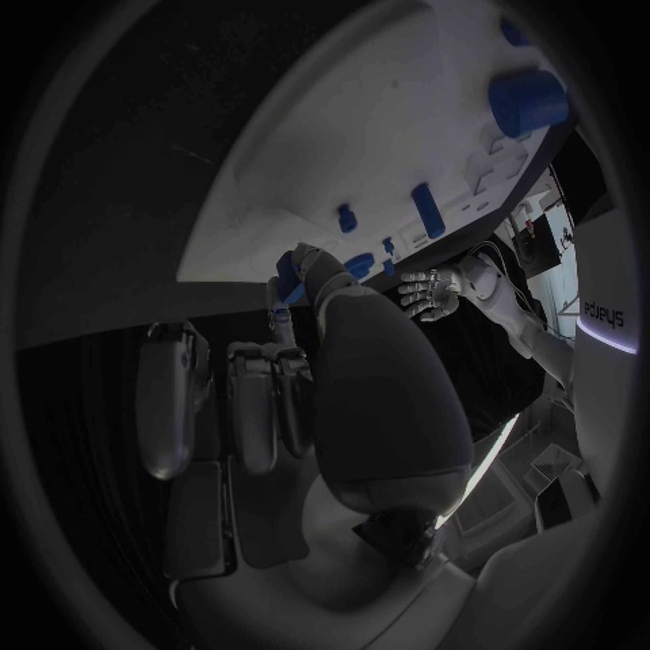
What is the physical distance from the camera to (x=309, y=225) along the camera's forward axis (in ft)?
0.504

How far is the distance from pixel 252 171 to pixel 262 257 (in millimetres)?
104

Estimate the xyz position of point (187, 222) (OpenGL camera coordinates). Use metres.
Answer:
(-0.091, 0.056, -0.098)

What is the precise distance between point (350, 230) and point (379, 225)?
68 millimetres

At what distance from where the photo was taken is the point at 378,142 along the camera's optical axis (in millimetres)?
82

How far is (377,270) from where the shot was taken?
389 mm

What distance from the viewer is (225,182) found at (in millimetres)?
83

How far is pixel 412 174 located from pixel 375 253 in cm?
18.0

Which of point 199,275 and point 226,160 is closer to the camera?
point 226,160

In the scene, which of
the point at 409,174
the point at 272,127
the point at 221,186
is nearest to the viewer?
the point at 272,127

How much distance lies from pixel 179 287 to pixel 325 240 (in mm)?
161

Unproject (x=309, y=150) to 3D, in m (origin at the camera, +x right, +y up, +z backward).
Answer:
(-0.005, 0.069, -0.075)

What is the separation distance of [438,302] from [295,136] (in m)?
0.469

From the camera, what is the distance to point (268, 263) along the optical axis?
190 millimetres

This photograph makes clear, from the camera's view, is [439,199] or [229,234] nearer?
[229,234]

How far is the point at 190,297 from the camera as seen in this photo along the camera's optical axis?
0.180 meters

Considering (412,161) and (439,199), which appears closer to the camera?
(412,161)

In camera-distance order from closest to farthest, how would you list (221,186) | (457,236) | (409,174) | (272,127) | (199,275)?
(272,127)
(221,186)
(409,174)
(199,275)
(457,236)

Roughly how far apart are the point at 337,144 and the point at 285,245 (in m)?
0.104

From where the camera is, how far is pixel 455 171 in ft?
0.420

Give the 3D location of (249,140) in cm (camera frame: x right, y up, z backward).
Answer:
(-3.3, 7.0, -6.6)

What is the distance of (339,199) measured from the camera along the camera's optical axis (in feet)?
0.395

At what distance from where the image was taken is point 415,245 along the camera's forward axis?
0.291 metres
